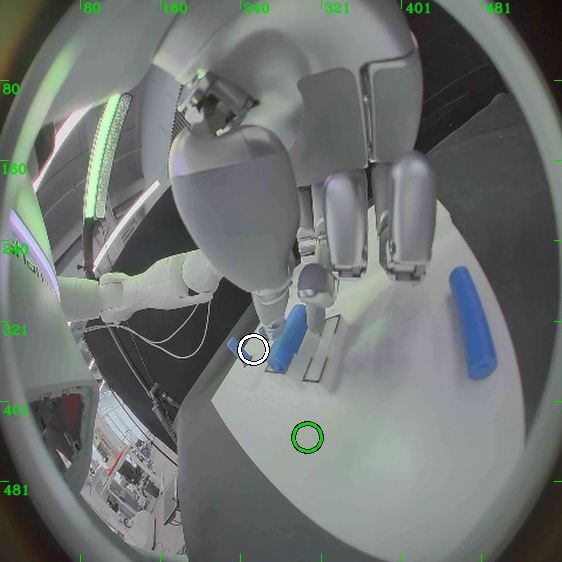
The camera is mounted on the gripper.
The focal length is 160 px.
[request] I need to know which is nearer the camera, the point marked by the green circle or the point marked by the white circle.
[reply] The point marked by the green circle
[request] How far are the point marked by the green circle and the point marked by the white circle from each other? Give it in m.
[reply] About 0.197m
